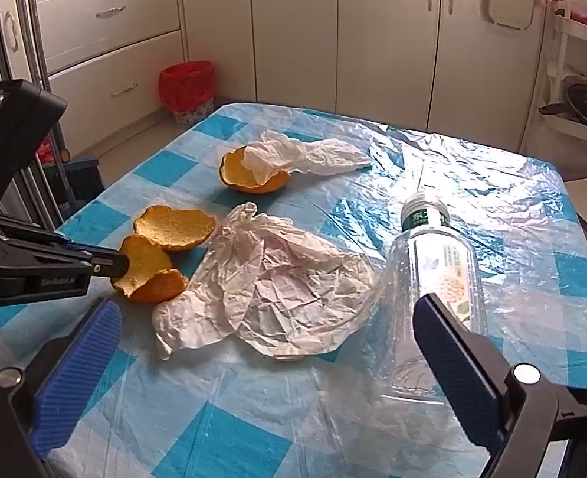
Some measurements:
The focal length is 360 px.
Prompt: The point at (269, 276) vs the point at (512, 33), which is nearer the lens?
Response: point at (269, 276)

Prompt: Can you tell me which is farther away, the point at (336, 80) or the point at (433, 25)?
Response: point at (336, 80)

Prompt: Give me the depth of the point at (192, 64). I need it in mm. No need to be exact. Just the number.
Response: 1413

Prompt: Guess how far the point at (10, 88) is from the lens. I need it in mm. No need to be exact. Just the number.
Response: 119

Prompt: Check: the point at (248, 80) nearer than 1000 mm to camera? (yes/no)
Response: no

